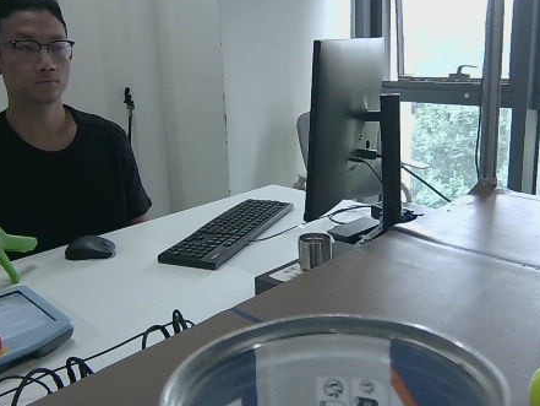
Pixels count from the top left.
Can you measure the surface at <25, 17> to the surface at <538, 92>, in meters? Around 2.18 m.
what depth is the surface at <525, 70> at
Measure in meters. The depth is 2.51 m.
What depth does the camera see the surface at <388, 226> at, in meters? 1.20 m from the camera.
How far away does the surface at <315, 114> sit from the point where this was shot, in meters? Approximately 0.96 m.
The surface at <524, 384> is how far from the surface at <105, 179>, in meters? It's about 1.12 m.
